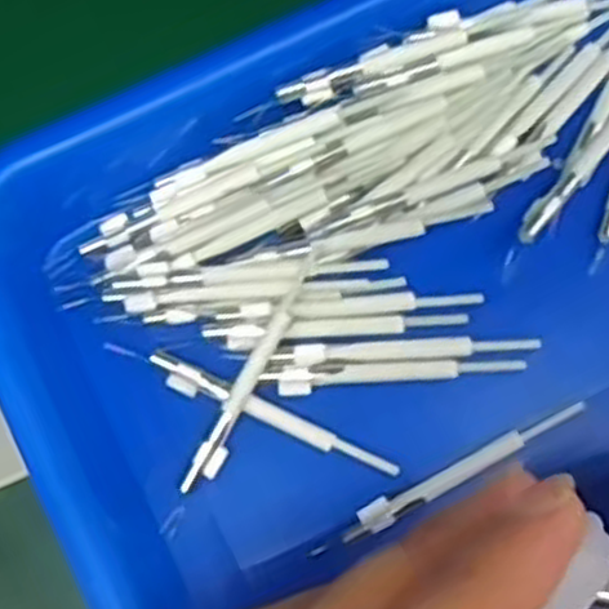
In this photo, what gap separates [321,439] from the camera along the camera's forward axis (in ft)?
0.822

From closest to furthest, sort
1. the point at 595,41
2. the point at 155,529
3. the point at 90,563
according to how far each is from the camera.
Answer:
the point at 90,563, the point at 155,529, the point at 595,41

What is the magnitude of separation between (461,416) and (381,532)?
37 millimetres

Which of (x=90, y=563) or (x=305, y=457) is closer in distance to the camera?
(x=90, y=563)

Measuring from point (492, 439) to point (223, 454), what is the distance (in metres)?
0.070

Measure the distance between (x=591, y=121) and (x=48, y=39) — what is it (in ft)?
2.209

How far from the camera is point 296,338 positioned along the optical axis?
0.252m

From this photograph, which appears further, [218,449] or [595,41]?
[595,41]

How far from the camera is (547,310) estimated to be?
25.9 centimetres

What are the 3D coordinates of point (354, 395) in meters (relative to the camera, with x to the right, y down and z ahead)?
(0.013, 0.024, 0.253)

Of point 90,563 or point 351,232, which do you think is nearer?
point 90,563

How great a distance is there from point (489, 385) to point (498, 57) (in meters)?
0.087

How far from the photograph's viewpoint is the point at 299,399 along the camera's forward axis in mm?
252

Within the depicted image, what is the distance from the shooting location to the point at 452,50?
261 mm

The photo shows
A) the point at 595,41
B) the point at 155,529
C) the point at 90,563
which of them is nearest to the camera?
the point at 90,563

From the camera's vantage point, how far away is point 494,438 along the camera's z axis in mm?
251

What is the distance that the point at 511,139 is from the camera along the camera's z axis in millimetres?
267

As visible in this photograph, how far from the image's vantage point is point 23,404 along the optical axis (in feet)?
0.761

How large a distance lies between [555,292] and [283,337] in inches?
2.91

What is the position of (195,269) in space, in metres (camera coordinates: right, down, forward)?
(-0.028, -0.009, 0.252)

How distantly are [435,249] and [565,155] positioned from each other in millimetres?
45

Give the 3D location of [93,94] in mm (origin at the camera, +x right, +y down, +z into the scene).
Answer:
(-189, -187, 873)

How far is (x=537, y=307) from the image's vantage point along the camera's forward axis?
259 mm
